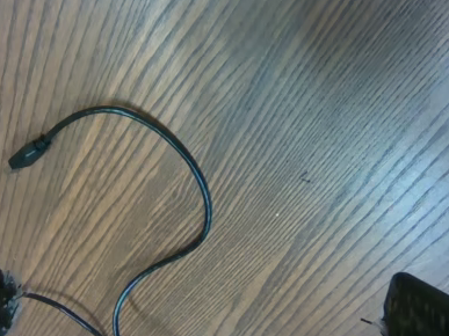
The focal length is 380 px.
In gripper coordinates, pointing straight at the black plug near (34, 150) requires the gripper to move down.
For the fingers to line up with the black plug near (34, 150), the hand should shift 12.7 centimeters left.
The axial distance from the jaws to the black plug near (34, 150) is 18.0 centimeters.
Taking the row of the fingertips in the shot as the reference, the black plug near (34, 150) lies above it.
